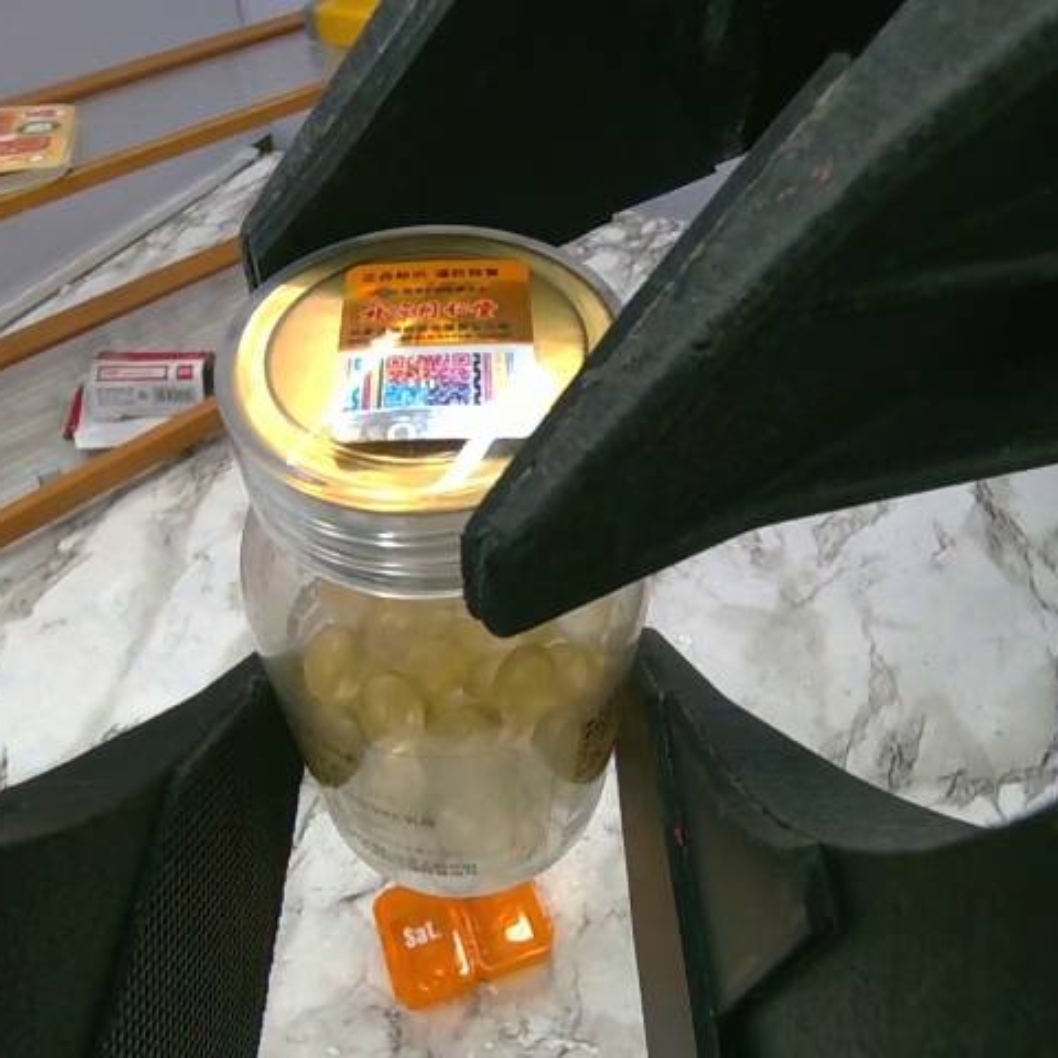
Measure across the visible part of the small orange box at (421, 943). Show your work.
Real size: about 3.0 cm
Edge pixels: (384, 953), (469, 932)
Size in pixels = sqrt((469 - 384)^2 + (953 - 932)^2) = 88 px
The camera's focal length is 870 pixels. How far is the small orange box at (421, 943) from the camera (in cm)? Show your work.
Distance from the camera = focal length * real size / size in pixels = 870 * 3.0 / 88 = 29.7 cm
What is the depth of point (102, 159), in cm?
44.5
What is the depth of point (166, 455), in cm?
49.8
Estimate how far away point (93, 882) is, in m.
0.07
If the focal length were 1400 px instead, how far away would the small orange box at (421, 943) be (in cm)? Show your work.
Distance from the camera = focal length * real size / size in pixels = 1400 * 3.0 / 88 = 47.7 cm
